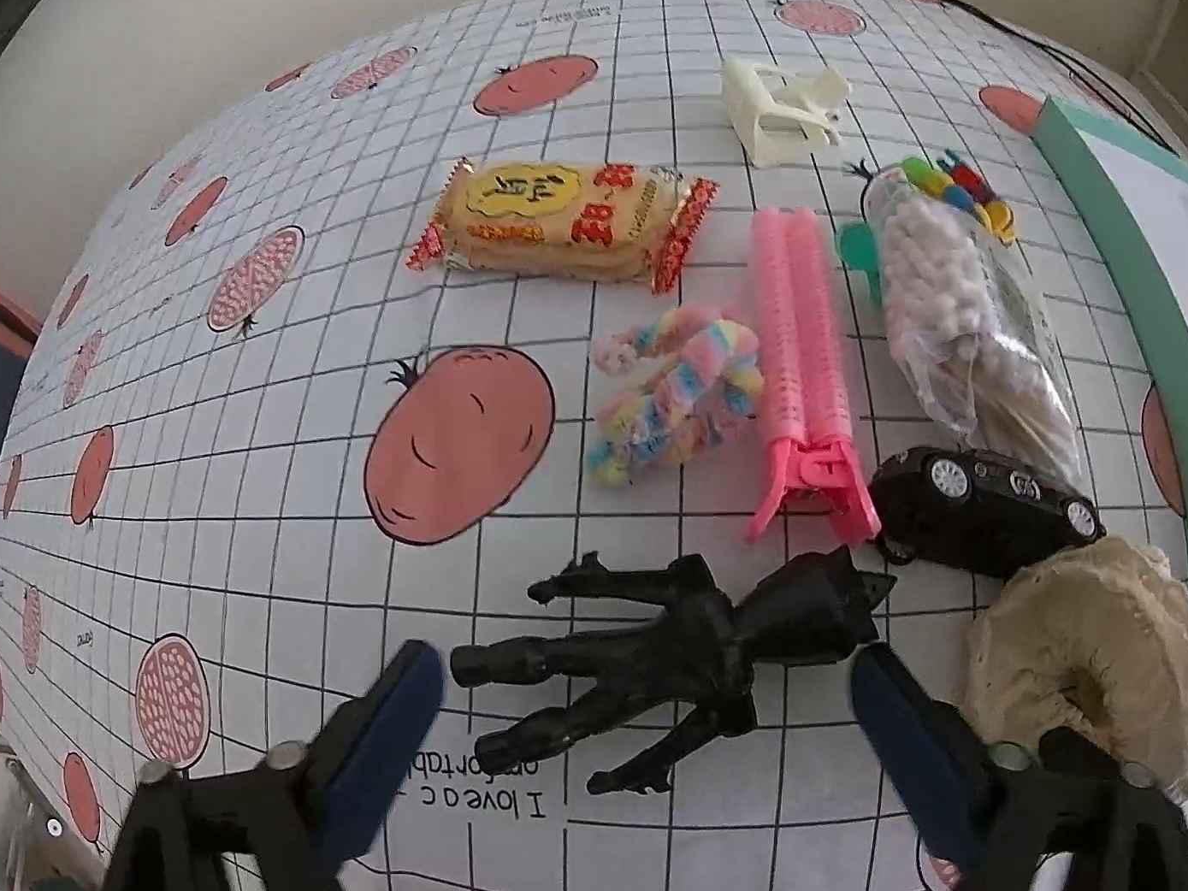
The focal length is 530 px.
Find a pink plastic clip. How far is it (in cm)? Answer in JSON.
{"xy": [804, 405], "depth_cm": 12.6}
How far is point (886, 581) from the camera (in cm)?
11.6
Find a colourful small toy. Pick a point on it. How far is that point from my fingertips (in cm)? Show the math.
Where the fingertips would meet: pixel (641, 638), depth ≈ 13.1 cm
Colourful small toy: pixel (694, 402), depth ≈ 11.4 cm
Forward = object depth − fingertip depth = 11.4 − 13.1 = -1.7 cm
Right of the fingertips ≈ 1.2 cm
Down from the fingertips ≈ -5.7 cm
Distance = √(forward² + right² + down²) = √((-1.7)² + 1.2² + (-5.7)²) = 6.1 cm
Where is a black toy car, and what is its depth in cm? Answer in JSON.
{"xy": [966, 510], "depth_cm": 11.0}
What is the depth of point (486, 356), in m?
0.166
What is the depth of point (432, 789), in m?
0.131
